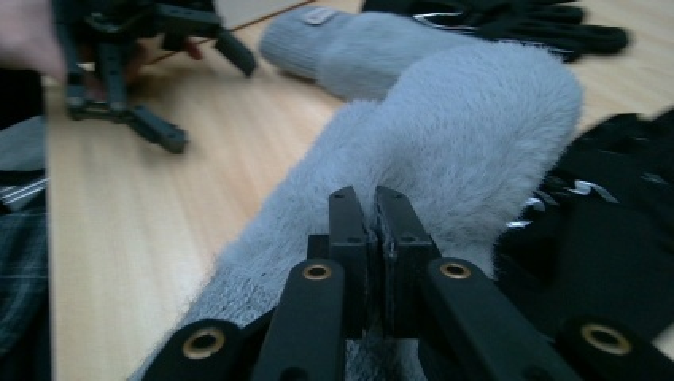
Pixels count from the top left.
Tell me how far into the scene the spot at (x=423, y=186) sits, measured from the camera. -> Somewhere near 12.7 centimetres.
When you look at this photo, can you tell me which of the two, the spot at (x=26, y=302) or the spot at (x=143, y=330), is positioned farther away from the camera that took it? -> The spot at (x=26, y=302).
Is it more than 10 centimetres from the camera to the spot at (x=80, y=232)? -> Yes.
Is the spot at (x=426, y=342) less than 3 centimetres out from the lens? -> No.
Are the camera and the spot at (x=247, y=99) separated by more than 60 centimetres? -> No.
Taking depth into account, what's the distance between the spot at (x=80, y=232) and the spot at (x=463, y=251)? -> Around 22.9 centimetres.
